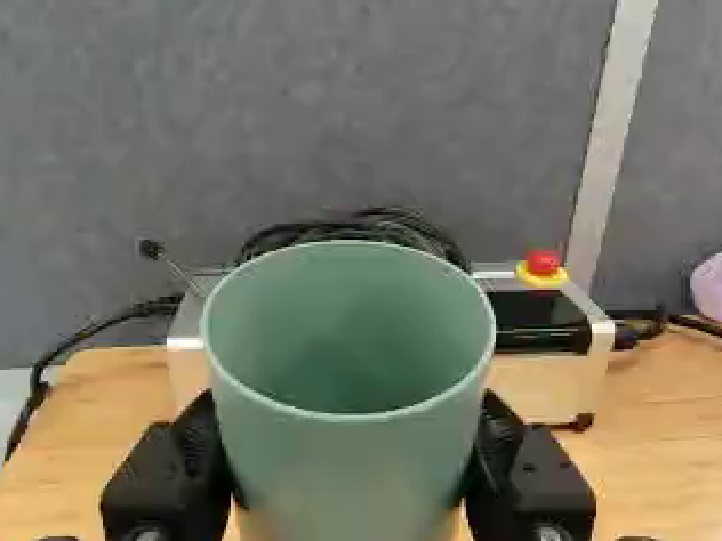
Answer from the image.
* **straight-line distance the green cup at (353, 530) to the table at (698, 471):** 15.7 inches
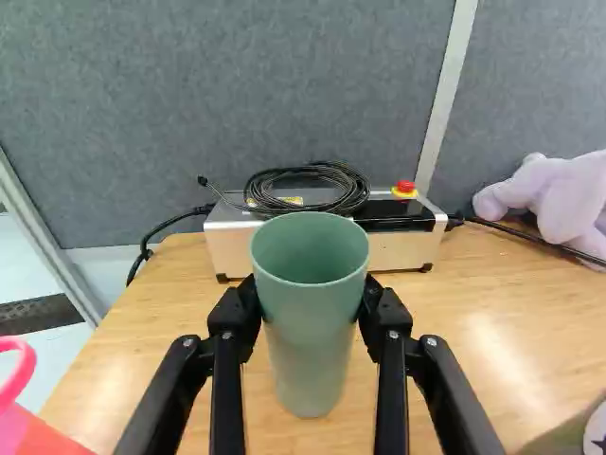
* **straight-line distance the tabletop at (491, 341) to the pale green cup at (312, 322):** 10.5 inches
